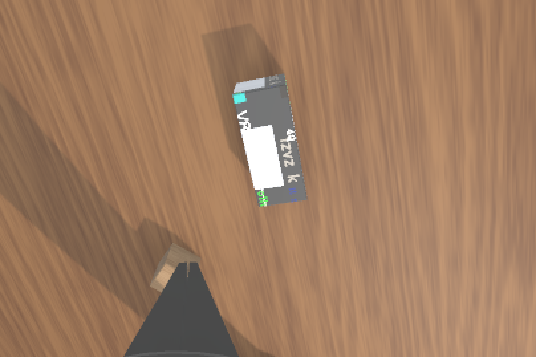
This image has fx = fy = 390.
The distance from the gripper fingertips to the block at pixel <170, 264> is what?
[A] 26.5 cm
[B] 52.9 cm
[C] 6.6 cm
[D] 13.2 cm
A
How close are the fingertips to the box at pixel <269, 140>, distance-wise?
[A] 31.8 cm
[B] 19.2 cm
B
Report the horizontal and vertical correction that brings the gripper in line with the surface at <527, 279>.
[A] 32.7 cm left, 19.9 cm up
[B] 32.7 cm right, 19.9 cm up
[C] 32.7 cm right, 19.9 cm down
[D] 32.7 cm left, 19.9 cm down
C
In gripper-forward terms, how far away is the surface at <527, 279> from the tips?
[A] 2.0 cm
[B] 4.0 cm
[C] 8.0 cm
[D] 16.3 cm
D
